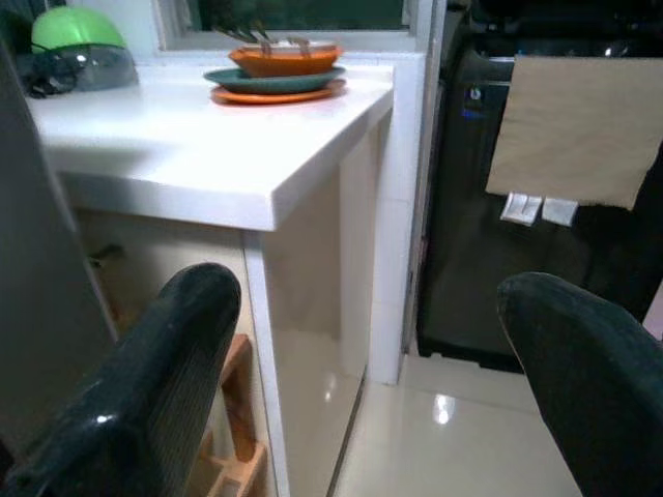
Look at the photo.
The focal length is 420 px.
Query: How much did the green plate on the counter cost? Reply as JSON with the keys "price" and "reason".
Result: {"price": null, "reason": "The photo doesn't show what the plate cost."}
Query: distance pixel x=189, y=287 and the rough beige cloth at x=580, y=124
[inches] Answer in a sentence.
Result: My estimate is 37.2 inches.
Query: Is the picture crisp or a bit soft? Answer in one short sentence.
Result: The picture is a bit soft, with blurry detail.
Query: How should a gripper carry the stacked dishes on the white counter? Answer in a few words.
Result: Slowly, keeping them level.
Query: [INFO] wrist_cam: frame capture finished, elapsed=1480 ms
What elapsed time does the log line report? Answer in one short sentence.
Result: The log line reports an elapsed time of 1480 ms.
Query: How far does the camera sit from the rough beige cloth at x=580, y=124 (inches)? Tell me briefly.
Result: Roughly 32.7 inches.
